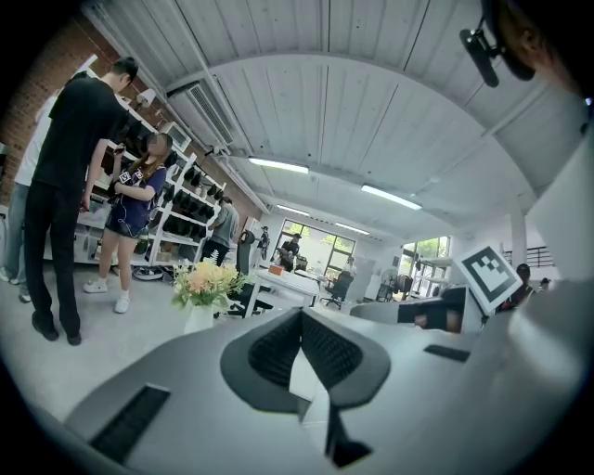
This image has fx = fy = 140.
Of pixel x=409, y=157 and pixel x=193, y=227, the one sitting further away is pixel x=193, y=227.
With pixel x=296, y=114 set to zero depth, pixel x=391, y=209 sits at 1.48m.
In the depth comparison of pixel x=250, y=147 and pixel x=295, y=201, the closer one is pixel x=250, y=147.
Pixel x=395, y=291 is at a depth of 4.73m.
